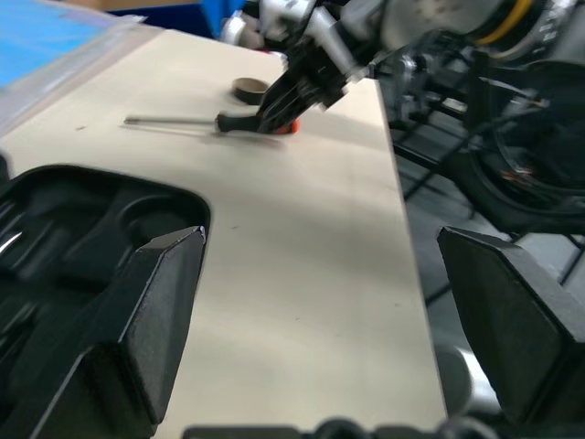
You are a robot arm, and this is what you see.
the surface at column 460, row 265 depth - 93 mm
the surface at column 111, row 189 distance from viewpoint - 251 mm
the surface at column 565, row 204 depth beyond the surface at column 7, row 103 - 632 mm
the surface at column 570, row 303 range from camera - 64 mm
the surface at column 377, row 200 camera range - 352 mm
